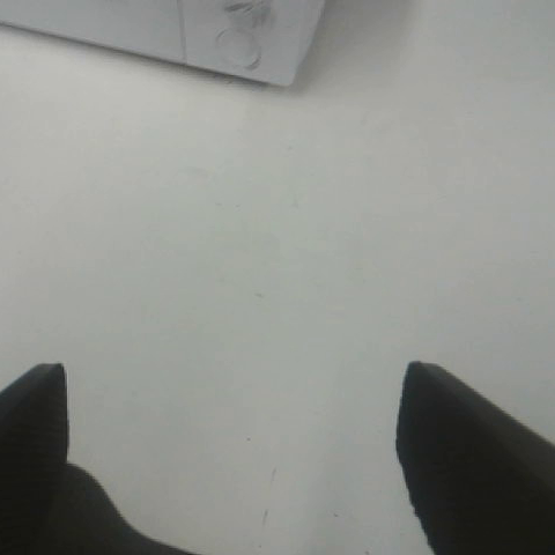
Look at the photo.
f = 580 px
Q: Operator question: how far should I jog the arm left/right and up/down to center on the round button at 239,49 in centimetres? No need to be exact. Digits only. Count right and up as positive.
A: (1, 6)
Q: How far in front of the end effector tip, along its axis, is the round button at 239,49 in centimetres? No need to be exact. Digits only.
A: 38
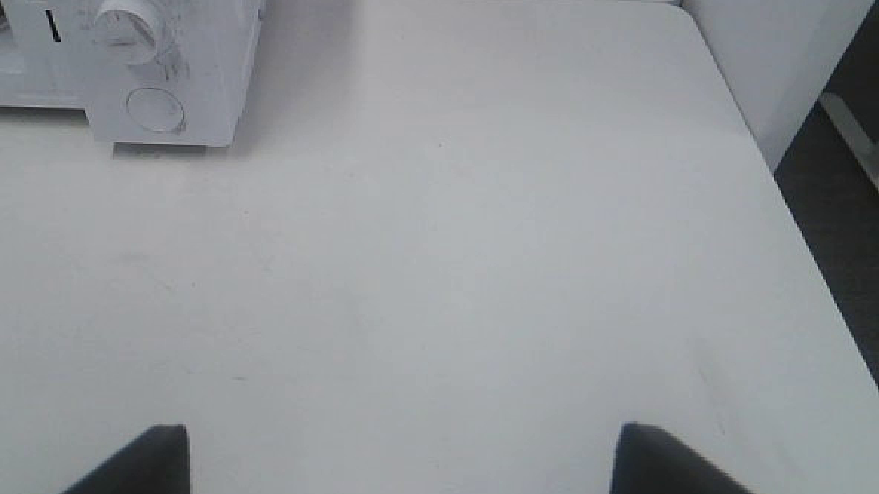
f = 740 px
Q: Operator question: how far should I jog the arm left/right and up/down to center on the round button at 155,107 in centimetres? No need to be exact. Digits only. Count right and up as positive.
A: (-15, 1)
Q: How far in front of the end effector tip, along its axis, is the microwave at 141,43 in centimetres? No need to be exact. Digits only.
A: 36
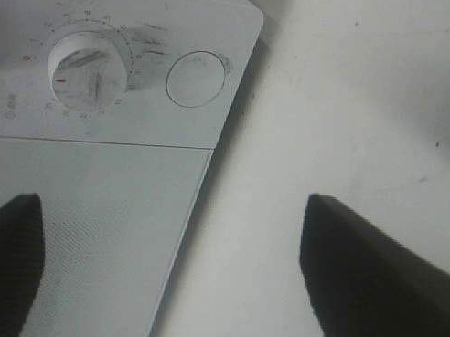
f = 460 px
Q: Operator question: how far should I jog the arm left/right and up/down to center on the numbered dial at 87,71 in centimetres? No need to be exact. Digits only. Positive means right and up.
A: (-4, 1)
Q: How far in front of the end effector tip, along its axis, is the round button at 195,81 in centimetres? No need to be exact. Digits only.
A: 14
